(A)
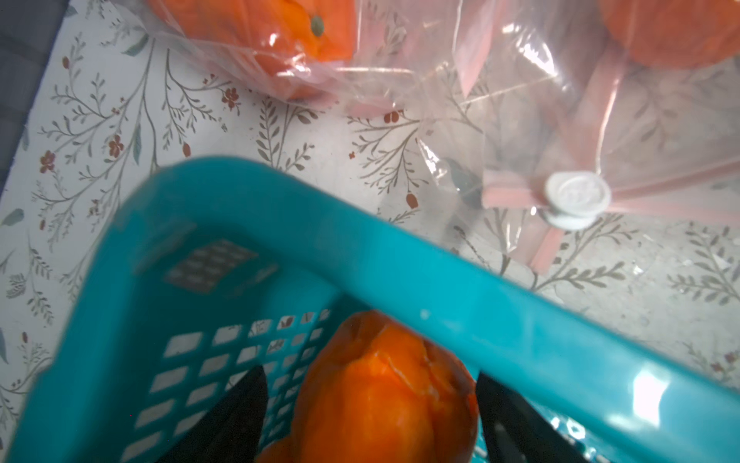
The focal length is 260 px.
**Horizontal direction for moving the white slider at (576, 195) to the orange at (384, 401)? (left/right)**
left

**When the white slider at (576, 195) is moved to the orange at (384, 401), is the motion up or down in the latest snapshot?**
down

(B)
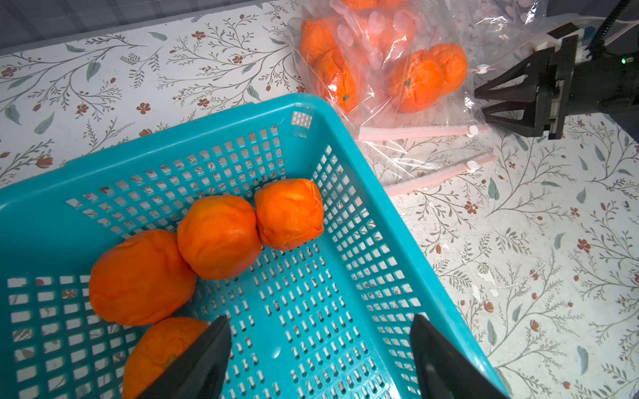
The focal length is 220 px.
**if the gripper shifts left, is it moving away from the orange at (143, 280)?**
no

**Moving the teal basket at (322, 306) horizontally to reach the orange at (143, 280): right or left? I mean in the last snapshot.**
left

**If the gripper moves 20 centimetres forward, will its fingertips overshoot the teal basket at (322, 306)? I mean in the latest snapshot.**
yes

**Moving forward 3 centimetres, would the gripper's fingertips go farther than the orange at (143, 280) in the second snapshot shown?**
no

